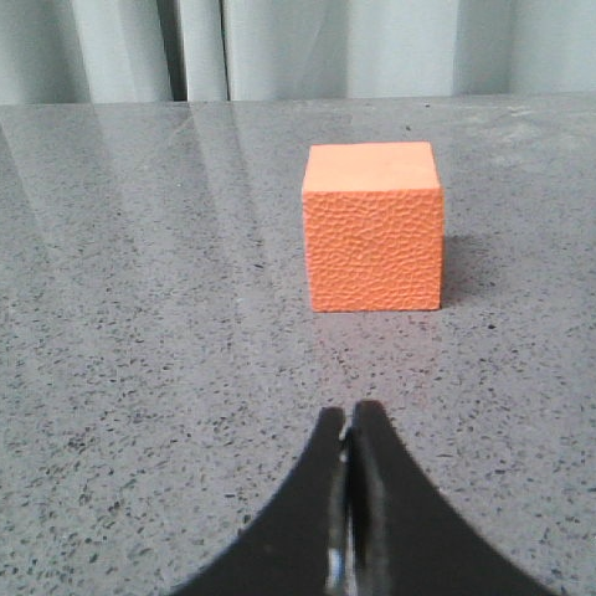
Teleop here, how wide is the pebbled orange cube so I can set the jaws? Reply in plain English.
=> roughly 5.9 centimetres
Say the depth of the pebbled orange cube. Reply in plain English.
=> Somewhere near 26.2 centimetres.
